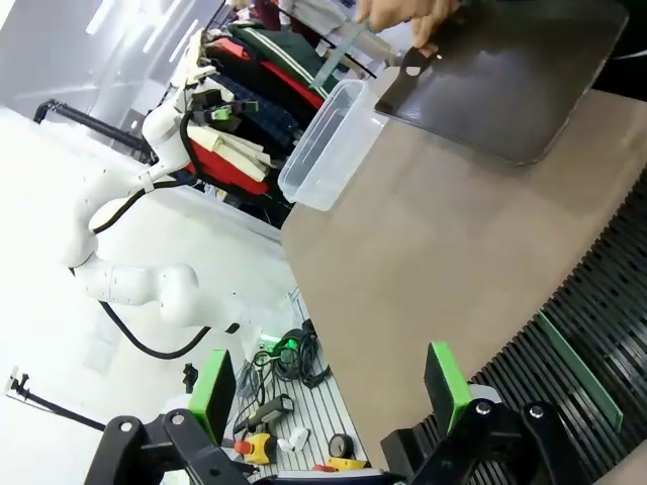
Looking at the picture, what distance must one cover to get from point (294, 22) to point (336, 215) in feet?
9.227

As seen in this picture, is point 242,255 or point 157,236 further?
point 242,255

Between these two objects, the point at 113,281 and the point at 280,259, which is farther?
the point at 280,259

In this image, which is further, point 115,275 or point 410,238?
point 115,275

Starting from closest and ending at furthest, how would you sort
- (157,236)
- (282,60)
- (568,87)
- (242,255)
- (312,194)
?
(568,87) < (312,194) < (282,60) < (157,236) < (242,255)

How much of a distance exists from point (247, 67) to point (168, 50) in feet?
14.893

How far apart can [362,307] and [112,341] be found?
82.76 inches

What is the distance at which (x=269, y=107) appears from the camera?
71.49 inches

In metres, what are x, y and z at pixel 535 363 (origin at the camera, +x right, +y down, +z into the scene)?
(0.205, 0.112, 0.310)

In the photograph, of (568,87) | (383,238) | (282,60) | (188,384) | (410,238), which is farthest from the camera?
(282,60)

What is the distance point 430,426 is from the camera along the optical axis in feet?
1.232

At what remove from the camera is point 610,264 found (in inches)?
10.93

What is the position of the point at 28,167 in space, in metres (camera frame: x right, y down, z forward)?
(-1.557, -0.434, 1.420)

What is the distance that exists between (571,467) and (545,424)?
21 millimetres

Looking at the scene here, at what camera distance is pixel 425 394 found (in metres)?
0.423

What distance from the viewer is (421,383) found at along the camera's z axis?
43.6 centimetres

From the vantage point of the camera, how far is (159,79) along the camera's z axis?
5040 millimetres

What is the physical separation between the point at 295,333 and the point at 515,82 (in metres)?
0.822

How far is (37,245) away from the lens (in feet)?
5.220

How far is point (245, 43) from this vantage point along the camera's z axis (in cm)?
164.8

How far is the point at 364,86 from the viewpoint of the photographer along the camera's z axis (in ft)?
2.443

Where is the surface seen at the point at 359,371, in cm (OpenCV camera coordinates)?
(5.0, 18.8, 54.7)

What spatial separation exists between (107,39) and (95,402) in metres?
3.431
